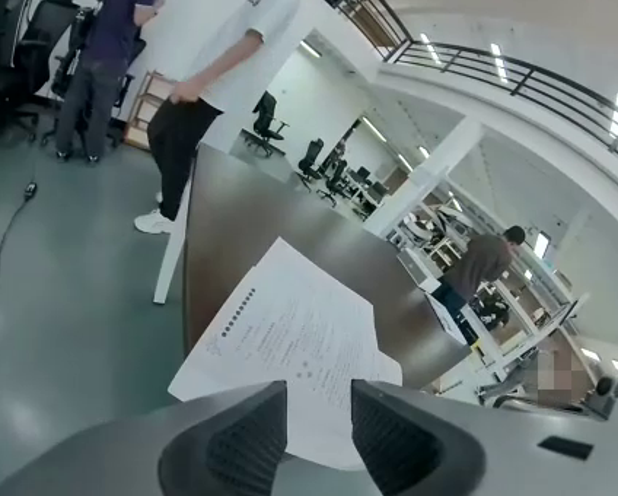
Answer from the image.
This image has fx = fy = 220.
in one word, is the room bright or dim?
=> bright
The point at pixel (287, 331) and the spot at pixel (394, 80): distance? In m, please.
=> 4.56 m.
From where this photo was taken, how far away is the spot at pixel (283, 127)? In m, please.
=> 4.85 m.
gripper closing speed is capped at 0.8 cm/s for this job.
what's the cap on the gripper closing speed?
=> the gripper closing speed is capped at 0.8 cm/s.
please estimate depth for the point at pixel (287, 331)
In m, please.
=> 0.24 m.
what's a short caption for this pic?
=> gripper over papers in a busy office
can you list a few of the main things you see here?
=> papers, a dark table, office chairs, people, a railing
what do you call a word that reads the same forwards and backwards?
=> a palindrome
